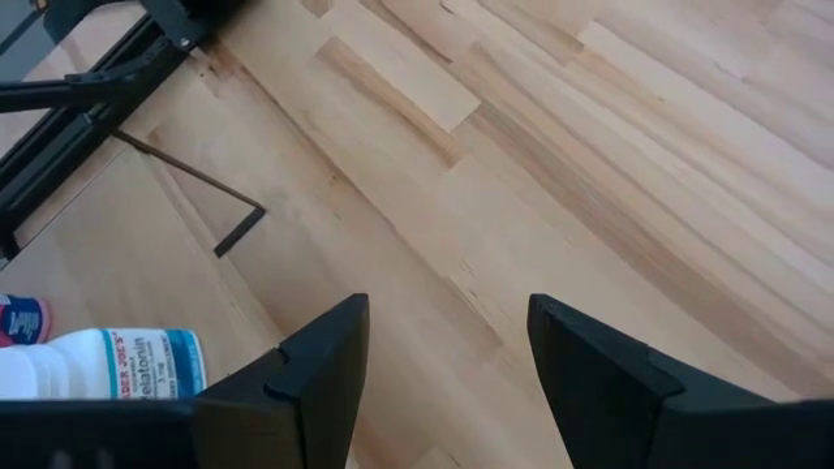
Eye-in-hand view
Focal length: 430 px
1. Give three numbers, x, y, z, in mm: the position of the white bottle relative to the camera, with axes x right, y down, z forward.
(-129, 52, 172)
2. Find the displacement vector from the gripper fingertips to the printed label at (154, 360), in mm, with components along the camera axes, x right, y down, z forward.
(-132, 39, 87)
